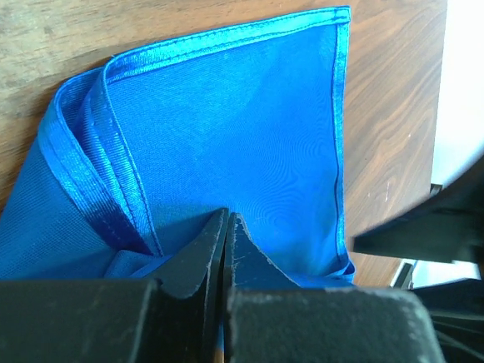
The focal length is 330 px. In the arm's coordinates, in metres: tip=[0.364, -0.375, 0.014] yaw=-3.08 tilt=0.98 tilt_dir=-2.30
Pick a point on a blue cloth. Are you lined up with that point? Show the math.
Blue cloth: at (195, 125)
Going straight down, the gripper lands at: (219, 216)
Offset right in the image ≈ -0.014 m
Offset up in the image ≈ 0.044 m
Image right, in the arm's axes = (cos(yaw), sin(yaw)) = (cos(-3.08), sin(-3.08)) = (-0.998, -0.062)
Image up, in the arm's axes = (-sin(yaw), cos(yaw)) = (0.062, -0.998)
Move = offset right * image right + offset up * image up = -0.014 * (-0.998, -0.062) + 0.044 * (0.062, -0.998) = (0.017, -0.043) m
Goal = tip + move = (0.364, -0.375) + (0.017, -0.043) = (0.381, -0.418) m
Distance to move = sqrt(0.017^2 + (-0.043)^2) = 0.046 m
Lined up (within 0.02 m)? 0.046 >= 0.02, so no
